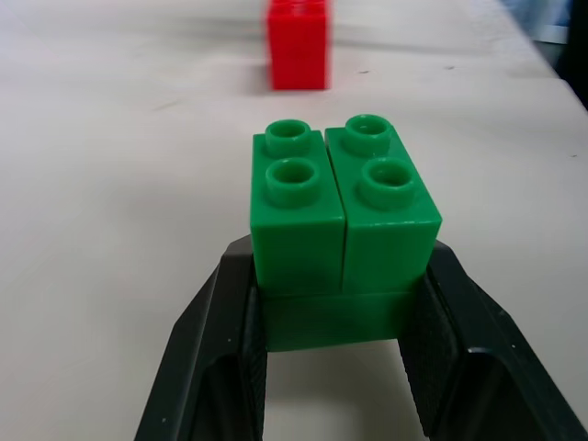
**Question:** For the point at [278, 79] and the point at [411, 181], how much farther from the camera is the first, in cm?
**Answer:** approximately 11.9 cm

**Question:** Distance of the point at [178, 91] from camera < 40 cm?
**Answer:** yes

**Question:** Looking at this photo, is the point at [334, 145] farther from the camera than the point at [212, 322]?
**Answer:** yes

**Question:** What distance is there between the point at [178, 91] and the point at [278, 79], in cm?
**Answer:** approximately 5.5 cm

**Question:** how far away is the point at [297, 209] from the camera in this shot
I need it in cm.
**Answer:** approximately 6.6 cm

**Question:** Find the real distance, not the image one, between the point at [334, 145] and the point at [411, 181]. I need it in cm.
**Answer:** approximately 2.1 cm

